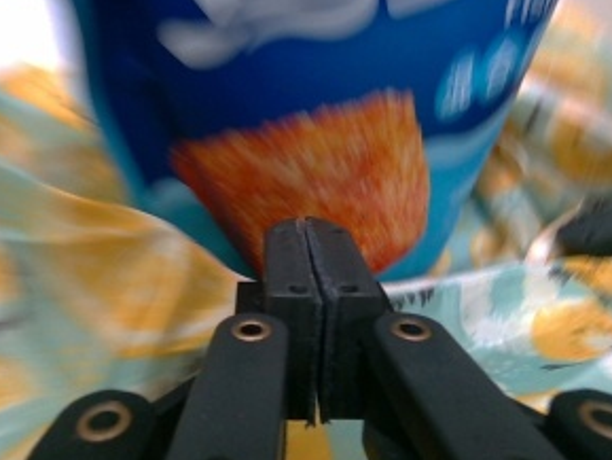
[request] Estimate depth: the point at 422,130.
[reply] It's roughly 5.5 inches from the lens.
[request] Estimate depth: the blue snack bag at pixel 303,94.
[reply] It's roughly 4.6 inches from the lens.
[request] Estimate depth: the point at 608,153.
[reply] It's roughly 8.3 inches from the lens.
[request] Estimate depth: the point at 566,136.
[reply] It's roughly 8.3 inches from the lens.
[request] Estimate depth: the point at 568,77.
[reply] It's roughly 8.1 inches from the lens.
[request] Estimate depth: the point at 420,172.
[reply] It's roughly 5.9 inches from the lens.
